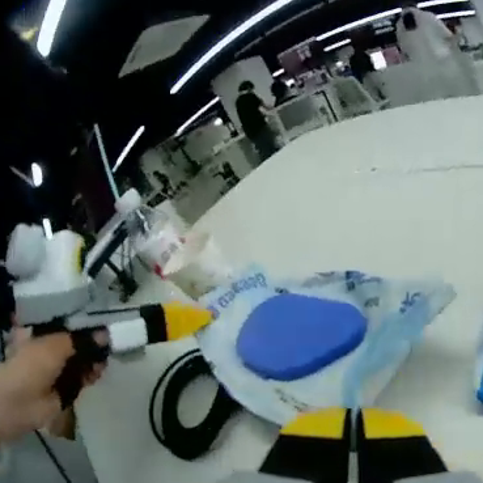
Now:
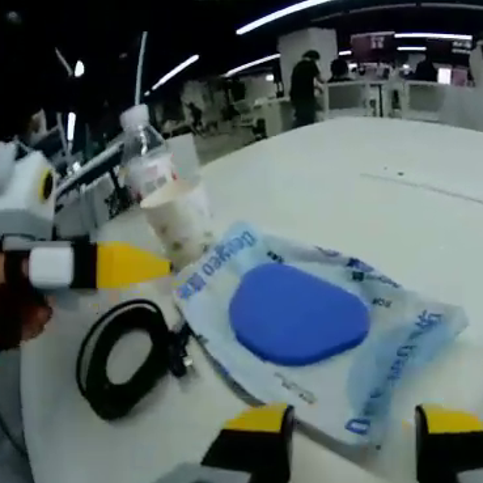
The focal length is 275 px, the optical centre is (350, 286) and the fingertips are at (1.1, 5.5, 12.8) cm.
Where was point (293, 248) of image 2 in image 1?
[296, 279]
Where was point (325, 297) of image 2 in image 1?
[321, 312]
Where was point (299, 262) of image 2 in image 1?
[300, 289]
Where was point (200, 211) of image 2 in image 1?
[219, 261]
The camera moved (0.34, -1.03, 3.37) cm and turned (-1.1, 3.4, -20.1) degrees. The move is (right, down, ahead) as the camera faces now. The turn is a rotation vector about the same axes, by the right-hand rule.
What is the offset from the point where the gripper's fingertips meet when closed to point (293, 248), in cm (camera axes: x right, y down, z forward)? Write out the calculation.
Match in image 1: (296, 279)
Lens distortion: small
Corrected for the turn = (296, 279) rotated by (1.1, -3.4, 20.1) degrees = (286, 252)
Shift in x = 286 - 293 = -7 px, too small to triangulate
Depth: about 23.8 cm
Right of the camera = (x - centre x) * depth / focal length = (293 - 350) * 23.8 / 275 = -4.9 cm
Down from the camera = (y - centre y) * depth / focal length = (248 - 286) * 23.8 / 275 = -3.3 cm
Offset = (right, down, depth) - fingertips = (-4.9, -3.3, 23.8) - (1.1, 5.5, 12.8) = (-6.0, -8.8, 11.0) cm
Between the fingers? no
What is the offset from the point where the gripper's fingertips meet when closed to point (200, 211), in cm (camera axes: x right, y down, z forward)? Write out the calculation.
Match in image 1: (219, 261)
Lens distortion: too large to triangulate
Depth: about 21.4 cm
Right of the camera: about -13.4 cm
Down from the camera: about -6.8 cm
Offset = (right, down, depth) - fingertips = (-13.4, -6.8, 21.4) - (1.1, 5.5, 12.8) = (-14.5, -12.3, 8.6) cm
Between the fingers? no
